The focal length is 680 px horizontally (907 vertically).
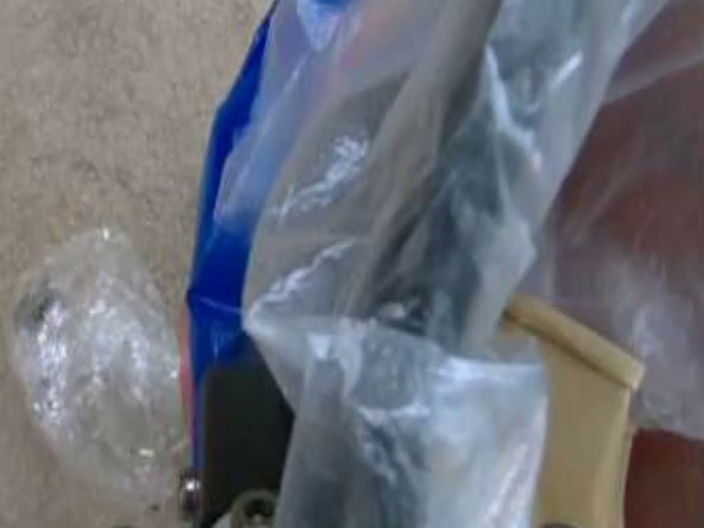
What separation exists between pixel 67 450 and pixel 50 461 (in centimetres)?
2.3

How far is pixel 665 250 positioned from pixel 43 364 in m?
0.243

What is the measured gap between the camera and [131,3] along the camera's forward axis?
381 millimetres

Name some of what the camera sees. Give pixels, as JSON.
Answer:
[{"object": "clear bag liner", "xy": [384, 499]}]

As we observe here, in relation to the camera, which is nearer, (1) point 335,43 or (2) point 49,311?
(1) point 335,43

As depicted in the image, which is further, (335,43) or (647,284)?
(647,284)

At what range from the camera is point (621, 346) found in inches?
7.57

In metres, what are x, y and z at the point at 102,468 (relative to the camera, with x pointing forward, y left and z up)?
(0.330, 0.128, -0.079)

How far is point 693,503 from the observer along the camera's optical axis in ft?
0.702

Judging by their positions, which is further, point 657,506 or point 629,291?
point 657,506

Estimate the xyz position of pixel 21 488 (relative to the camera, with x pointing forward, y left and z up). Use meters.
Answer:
(0.318, 0.168, -0.085)

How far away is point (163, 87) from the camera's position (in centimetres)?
38.5

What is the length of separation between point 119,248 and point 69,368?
5.1cm

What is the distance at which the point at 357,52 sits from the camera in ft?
0.398

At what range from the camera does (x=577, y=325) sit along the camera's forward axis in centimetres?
17.8

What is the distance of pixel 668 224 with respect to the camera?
0.190 m

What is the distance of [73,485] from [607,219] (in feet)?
0.888

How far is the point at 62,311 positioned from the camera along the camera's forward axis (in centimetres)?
29.7
